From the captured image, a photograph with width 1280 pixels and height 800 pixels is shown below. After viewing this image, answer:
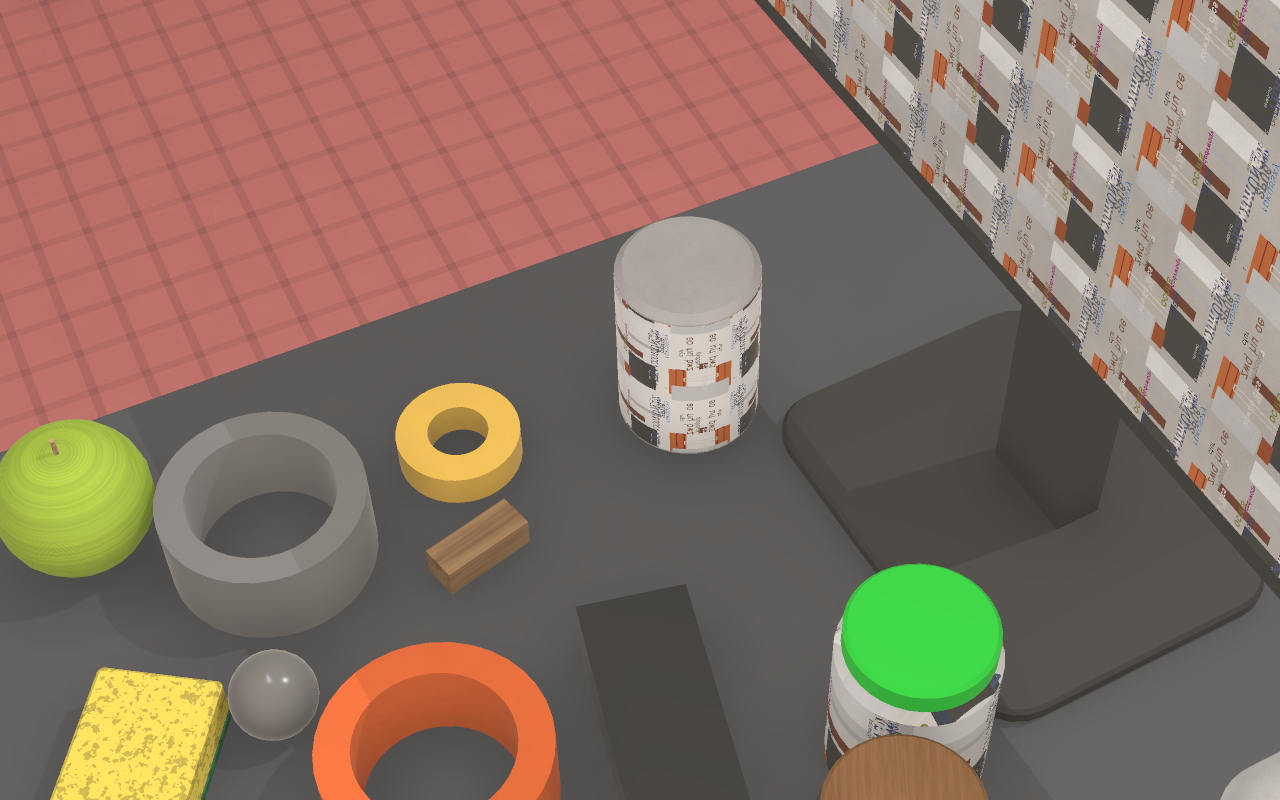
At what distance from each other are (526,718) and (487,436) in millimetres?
191

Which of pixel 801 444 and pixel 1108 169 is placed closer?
pixel 1108 169

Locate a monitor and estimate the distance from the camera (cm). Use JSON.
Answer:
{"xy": [1121, 307], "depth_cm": 90.3}

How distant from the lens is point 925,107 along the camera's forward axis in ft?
3.264

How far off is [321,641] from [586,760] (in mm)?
149

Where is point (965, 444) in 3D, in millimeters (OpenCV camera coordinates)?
(170, 23, 1100)

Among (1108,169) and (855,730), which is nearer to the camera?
(1108,169)

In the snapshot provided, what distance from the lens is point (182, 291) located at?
6.676 feet

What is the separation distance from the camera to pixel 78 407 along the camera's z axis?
76.61 inches

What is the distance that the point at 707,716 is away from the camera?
3.205 ft

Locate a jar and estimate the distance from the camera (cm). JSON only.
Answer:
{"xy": [916, 663], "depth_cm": 89.9}

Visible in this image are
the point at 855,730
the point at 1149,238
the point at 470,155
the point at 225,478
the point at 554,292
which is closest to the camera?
the point at 1149,238

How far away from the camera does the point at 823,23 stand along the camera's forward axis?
105.9cm

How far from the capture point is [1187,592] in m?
1.039

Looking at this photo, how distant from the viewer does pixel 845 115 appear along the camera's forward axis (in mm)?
2171

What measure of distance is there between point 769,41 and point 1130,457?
123.0 cm

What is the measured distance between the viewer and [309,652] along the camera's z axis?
103.9 centimetres

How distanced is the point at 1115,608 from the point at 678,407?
23.9 cm

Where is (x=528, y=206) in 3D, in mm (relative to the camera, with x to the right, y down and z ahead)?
(-111, -192, 2098)
